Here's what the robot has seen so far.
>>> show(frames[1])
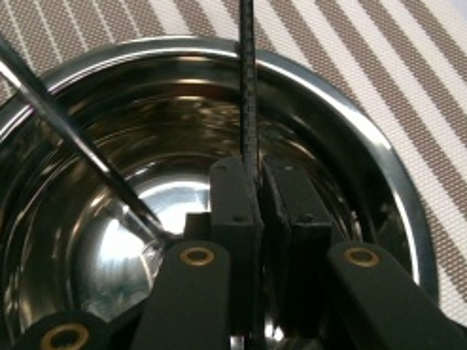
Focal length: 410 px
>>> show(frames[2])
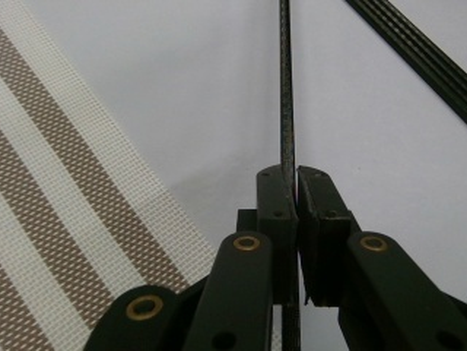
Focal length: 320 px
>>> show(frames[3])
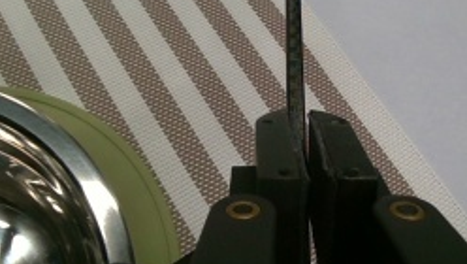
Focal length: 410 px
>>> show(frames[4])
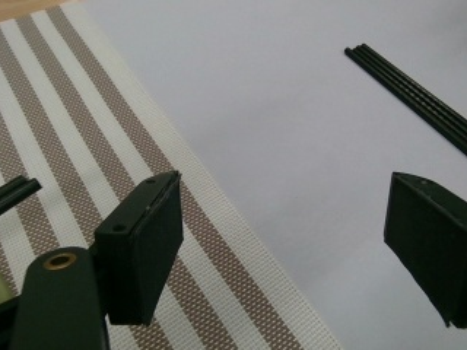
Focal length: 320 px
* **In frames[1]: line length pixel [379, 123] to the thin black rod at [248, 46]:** 88 millimetres
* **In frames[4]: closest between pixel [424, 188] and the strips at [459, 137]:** Pixel [424, 188]
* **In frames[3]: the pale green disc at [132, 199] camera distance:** 162 millimetres
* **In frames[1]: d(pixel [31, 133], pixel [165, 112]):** 45 millimetres
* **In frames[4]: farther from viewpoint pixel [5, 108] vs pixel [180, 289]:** Pixel [5, 108]
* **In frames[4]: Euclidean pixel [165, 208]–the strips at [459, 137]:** 194 millimetres
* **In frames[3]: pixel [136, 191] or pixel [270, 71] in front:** Pixel [136, 191]
